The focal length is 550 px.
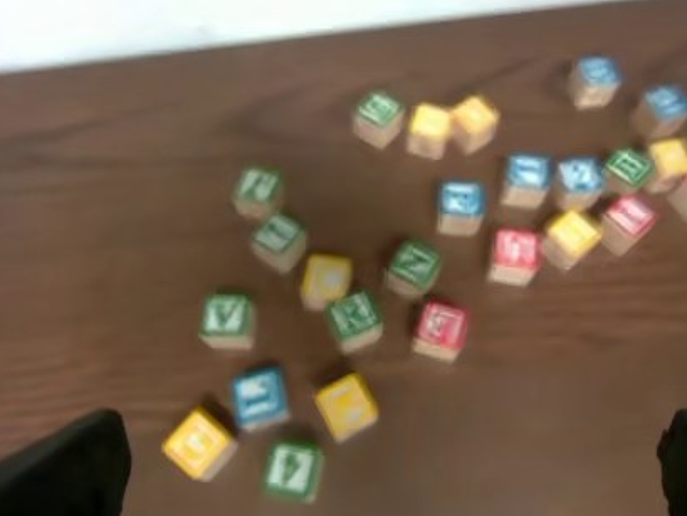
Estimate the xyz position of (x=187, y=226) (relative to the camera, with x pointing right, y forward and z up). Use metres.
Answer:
(-0.126, 0.457, 0.026)

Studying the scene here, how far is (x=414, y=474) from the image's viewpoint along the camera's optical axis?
1.199 feet

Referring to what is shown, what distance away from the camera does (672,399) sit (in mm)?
375

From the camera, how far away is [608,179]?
0.43 m

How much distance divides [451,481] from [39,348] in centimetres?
31.0

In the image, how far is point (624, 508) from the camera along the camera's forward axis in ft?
1.14

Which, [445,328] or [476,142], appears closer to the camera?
[445,328]

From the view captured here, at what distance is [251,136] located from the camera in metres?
0.49

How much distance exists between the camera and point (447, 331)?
0.38 metres

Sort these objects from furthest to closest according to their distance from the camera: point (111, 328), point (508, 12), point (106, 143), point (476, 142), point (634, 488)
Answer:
point (508, 12) → point (106, 143) → point (476, 142) → point (111, 328) → point (634, 488)

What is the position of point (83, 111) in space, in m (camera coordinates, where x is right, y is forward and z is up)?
(-0.236, 0.514, 0.133)

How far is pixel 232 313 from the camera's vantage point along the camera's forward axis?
1.276 feet

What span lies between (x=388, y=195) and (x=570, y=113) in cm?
19.3

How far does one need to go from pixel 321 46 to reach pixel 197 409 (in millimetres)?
354

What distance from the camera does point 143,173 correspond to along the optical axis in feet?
1.58

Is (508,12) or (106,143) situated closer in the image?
(106,143)

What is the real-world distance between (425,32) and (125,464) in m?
0.53
